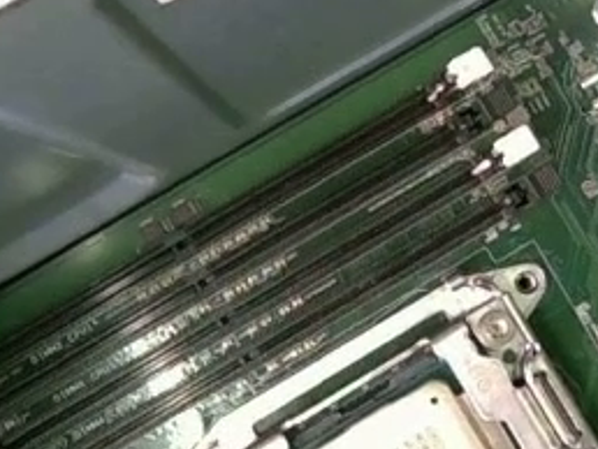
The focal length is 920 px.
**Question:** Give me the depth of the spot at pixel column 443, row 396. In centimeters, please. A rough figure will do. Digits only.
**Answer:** 21

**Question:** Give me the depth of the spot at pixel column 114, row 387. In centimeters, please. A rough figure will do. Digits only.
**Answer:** 22

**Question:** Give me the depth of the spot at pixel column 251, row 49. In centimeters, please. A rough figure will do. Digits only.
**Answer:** 16

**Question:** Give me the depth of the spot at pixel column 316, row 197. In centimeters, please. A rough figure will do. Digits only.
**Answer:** 22

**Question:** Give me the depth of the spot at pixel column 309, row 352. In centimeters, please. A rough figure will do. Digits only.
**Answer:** 22

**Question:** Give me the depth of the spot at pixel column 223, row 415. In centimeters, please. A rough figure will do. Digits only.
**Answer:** 22

